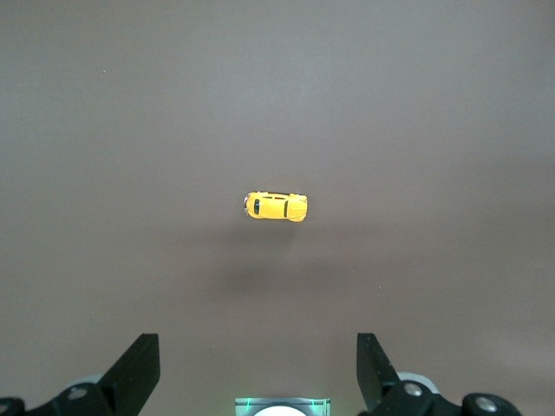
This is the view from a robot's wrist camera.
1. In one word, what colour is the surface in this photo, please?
Grey
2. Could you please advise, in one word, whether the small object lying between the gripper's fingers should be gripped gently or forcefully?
Gently
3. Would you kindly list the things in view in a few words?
A yellow toy car and gripper parts
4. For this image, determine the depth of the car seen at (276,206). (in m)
0.568 metres
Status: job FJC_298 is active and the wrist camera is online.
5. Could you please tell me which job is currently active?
The active job is FJC_298.
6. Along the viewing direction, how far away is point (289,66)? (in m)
0.554 metres
